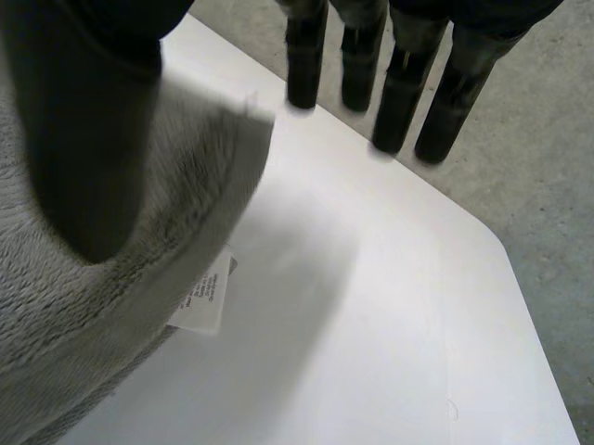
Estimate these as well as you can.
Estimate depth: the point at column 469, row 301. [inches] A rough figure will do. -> 13
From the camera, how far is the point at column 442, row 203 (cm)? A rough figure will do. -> 52
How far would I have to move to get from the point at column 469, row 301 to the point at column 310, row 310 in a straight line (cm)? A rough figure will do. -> 19
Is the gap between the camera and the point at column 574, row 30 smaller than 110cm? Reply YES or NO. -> YES
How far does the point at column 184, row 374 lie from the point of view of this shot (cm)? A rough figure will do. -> 15
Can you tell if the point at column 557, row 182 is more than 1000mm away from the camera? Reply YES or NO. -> NO
